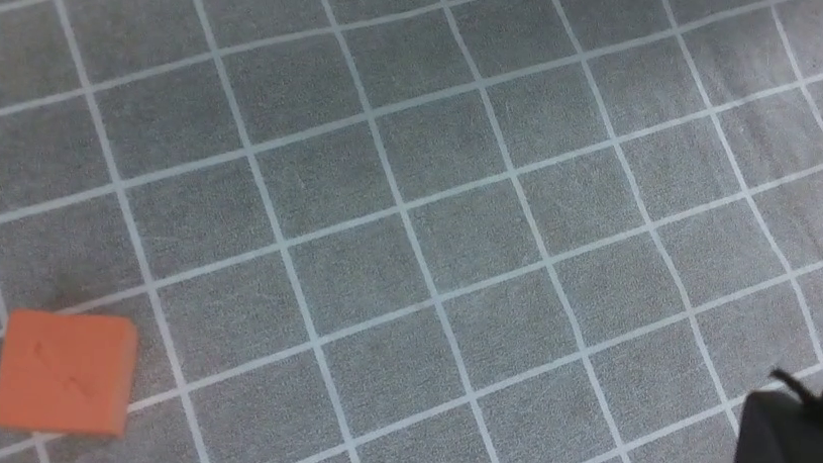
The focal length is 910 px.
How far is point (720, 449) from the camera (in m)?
0.361
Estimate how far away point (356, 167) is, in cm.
35.7
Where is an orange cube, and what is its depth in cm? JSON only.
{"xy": [68, 361], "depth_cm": 28.2}
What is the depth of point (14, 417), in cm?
27.5
